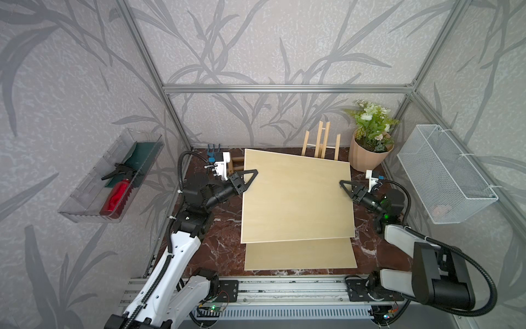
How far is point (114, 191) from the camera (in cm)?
60.8
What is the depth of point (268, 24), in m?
0.783
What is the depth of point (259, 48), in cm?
84.8
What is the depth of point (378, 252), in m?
0.841
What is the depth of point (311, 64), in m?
0.900
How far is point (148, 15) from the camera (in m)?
0.749
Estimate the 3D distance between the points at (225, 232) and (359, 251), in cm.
58.3
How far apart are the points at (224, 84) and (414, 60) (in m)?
0.857
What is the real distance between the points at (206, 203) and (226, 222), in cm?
42.7
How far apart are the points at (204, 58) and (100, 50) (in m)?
0.351
